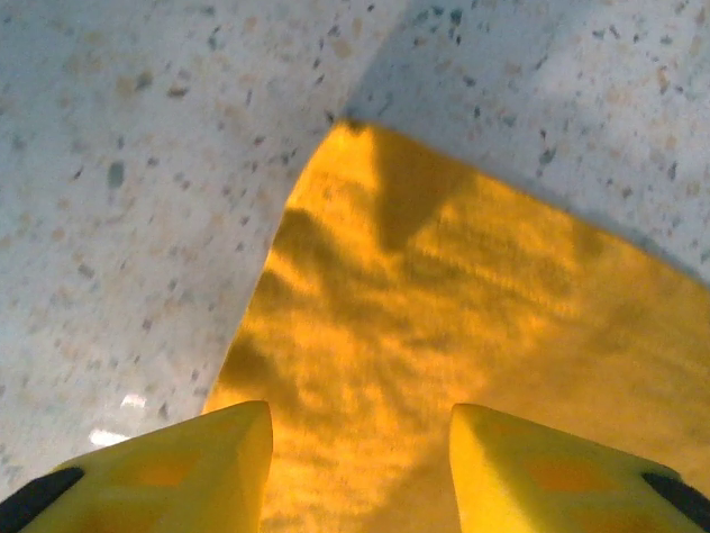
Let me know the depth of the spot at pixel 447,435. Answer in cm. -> Approximately 12 cm.
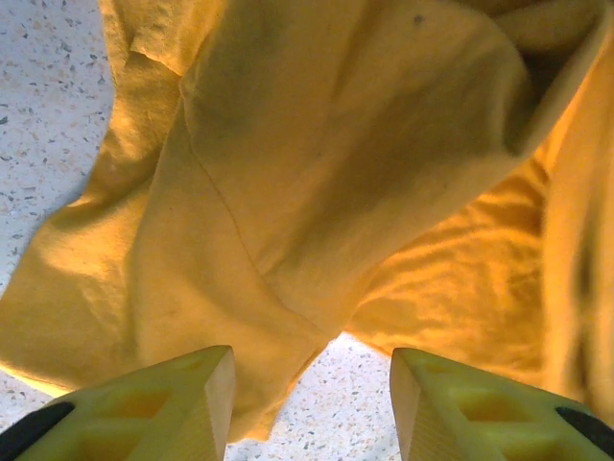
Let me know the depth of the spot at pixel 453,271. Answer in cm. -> Approximately 23 cm.
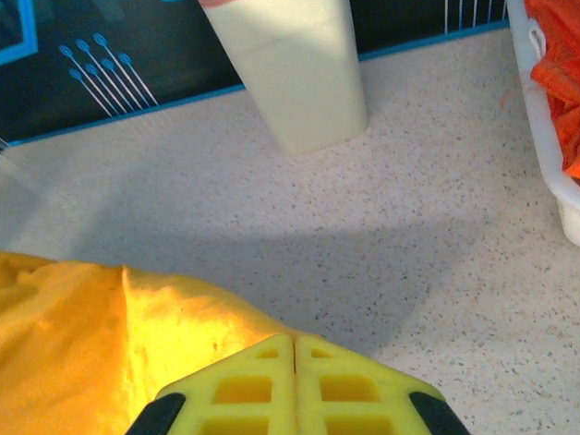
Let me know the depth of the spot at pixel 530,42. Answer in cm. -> Approximately 29 cm.
